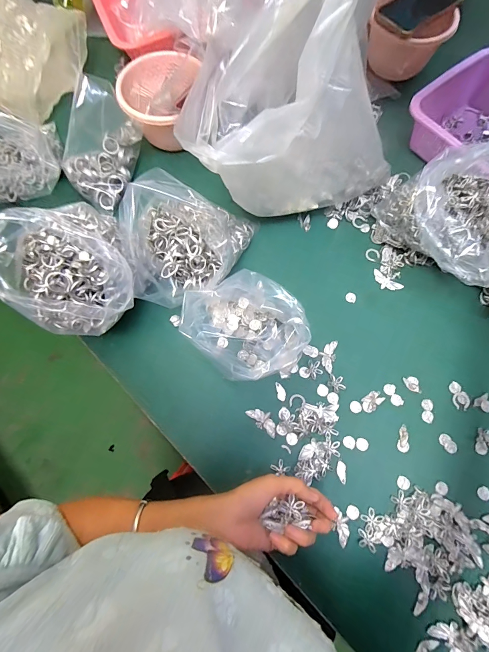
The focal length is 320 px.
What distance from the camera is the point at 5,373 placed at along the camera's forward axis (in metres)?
1.11

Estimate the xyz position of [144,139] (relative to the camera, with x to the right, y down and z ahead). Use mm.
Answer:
(-170, -316, 542)

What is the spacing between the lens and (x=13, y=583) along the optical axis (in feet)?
0.71

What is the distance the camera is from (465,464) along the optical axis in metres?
0.41

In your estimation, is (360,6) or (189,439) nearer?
(189,439)

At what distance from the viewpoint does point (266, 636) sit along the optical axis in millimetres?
221

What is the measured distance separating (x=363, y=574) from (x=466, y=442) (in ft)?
0.69

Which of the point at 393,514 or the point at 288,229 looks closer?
the point at 393,514

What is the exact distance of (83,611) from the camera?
0.644 feet

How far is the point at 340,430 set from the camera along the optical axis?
1.387 ft

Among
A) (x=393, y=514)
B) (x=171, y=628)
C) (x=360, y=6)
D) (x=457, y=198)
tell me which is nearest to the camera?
(x=171, y=628)

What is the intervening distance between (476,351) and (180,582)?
466 millimetres

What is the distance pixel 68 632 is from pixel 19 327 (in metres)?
1.23

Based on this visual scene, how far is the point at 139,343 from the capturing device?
466 millimetres

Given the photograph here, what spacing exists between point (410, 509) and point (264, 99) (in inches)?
20.43

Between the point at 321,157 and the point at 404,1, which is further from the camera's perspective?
the point at 404,1

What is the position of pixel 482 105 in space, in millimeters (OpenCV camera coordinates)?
(423, -392, 568)

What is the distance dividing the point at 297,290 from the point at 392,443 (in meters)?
0.25

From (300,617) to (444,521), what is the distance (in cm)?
24.5

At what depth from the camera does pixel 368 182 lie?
48.8 cm

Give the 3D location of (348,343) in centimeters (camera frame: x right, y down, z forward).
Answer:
(15.1, 2.5, 46.2)

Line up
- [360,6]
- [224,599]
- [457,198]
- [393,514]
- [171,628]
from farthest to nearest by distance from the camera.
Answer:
[360,6]
[457,198]
[393,514]
[224,599]
[171,628]

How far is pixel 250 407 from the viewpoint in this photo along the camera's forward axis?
0.43m
